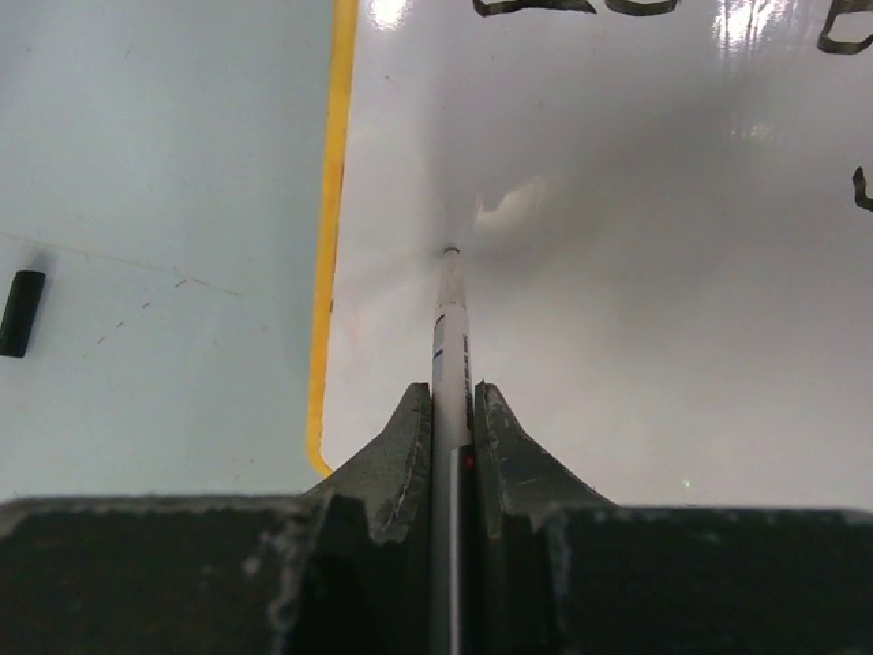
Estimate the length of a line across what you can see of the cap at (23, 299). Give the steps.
Actual size: about 4.1 cm
Edges: (9, 354), (31, 270)
Apparent size = sqrt((31 - 9)^2 + (354 - 270)^2) = 87 px
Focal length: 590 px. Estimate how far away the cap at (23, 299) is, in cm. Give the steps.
Distance = focal length * actual size / apparent size = 590 * 4.1 / 87 = 27.8 cm
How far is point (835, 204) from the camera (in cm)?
17.3
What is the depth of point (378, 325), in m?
0.209
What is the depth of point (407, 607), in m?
0.071
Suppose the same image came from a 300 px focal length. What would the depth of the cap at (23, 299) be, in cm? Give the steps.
Distance = focal length * actual size / apparent size = 300 * 4.1 / 87 = 14.1 cm
